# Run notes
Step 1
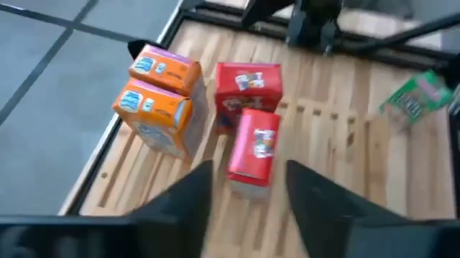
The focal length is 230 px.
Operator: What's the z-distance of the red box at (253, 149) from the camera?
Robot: 8.3 inches
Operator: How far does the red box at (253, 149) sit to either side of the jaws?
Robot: 0.4 inches right
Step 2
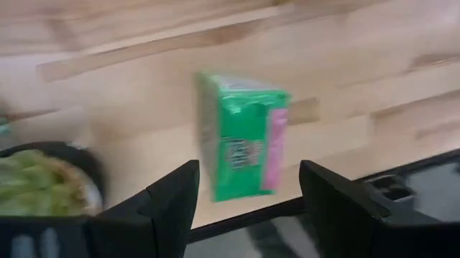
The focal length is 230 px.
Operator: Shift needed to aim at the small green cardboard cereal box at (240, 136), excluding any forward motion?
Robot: 0.2 inches left, 0.2 inches up
